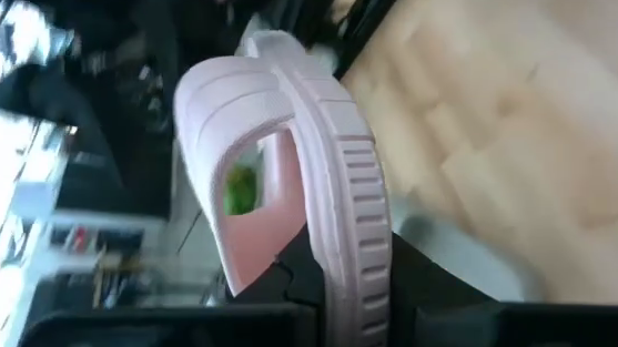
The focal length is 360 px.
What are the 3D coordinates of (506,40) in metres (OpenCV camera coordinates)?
(0.213, -0.143, 0.383)

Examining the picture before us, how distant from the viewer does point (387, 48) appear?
553 mm

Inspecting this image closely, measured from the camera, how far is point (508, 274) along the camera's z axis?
34.5 centimetres

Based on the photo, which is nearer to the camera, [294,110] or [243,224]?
[294,110]

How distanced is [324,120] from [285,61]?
0.037m

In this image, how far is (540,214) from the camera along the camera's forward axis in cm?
33.0

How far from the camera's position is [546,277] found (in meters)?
0.318

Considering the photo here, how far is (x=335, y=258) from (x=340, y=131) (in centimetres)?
3.2

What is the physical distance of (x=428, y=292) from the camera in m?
0.063

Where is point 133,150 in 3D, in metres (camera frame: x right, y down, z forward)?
(-0.105, -0.014, 0.214)

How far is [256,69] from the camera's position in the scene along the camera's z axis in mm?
120

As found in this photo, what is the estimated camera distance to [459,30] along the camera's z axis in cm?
43.7

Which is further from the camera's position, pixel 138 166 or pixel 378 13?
pixel 378 13

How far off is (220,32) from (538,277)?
0.334 meters

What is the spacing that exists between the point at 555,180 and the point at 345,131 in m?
0.315

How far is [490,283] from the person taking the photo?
0.345 meters

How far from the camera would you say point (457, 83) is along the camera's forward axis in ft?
1.411

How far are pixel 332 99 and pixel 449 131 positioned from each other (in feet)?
1.213

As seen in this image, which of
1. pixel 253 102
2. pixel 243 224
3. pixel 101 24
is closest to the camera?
pixel 253 102

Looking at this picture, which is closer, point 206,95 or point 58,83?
point 206,95

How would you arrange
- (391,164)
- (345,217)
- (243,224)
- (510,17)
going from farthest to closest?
(391,164)
(510,17)
(243,224)
(345,217)

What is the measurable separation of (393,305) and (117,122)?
20.3 centimetres

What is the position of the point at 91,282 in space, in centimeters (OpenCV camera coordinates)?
(-173.2, 86.6, 284.2)
